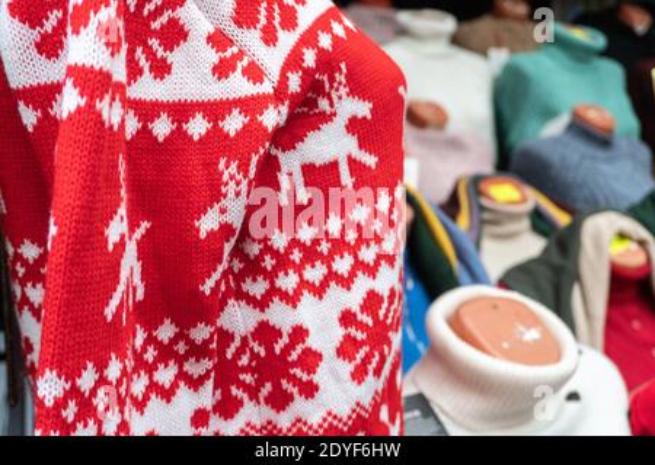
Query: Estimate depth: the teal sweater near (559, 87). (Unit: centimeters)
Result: 278.6 cm or so.
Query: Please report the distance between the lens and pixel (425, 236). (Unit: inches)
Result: 73.6 in or so.
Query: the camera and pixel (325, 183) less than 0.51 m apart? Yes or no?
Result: no
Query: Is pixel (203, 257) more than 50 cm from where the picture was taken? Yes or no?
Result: yes
